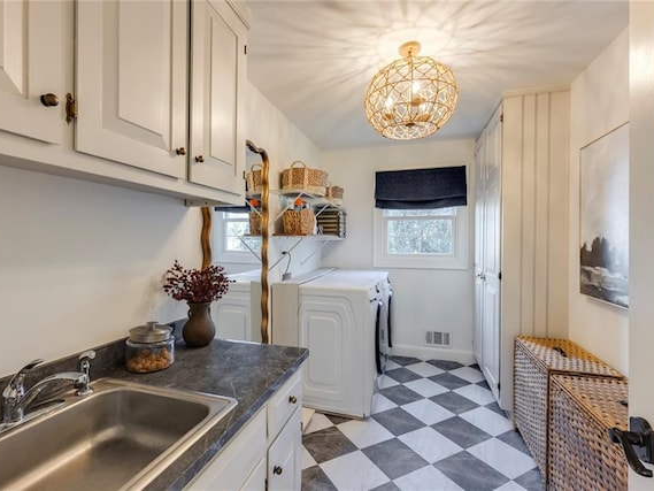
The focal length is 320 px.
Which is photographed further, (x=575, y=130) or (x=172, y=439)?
(x=575, y=130)

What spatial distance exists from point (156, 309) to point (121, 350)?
222 mm

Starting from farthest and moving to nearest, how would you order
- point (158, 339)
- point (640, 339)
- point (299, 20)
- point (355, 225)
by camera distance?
point (355, 225)
point (299, 20)
point (158, 339)
point (640, 339)

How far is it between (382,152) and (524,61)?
1.79m

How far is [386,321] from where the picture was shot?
3.05 metres

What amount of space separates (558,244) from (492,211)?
55 cm

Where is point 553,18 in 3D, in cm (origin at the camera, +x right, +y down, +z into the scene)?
(112, -112, 161)

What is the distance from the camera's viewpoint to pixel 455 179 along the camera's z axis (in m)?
3.47

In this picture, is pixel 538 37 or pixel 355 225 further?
pixel 355 225

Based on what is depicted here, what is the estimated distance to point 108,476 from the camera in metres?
0.83

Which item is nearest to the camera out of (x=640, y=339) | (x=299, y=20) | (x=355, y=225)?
(x=640, y=339)

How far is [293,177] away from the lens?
245cm

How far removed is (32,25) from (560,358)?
264 cm

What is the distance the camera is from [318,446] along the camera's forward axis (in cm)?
208

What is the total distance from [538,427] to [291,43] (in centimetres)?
262

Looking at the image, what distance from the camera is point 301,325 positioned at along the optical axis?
95.2 inches

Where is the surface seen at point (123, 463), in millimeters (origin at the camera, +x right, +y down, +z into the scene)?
(-584, 625, 885)

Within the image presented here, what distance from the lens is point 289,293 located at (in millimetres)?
2408

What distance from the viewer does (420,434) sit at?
2.24 metres

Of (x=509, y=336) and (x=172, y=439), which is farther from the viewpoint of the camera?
(x=509, y=336)

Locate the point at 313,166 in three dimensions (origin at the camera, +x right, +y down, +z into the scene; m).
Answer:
(-0.16, -0.88, 3.53)

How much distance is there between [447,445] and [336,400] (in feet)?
2.61

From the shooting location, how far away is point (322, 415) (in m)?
2.45
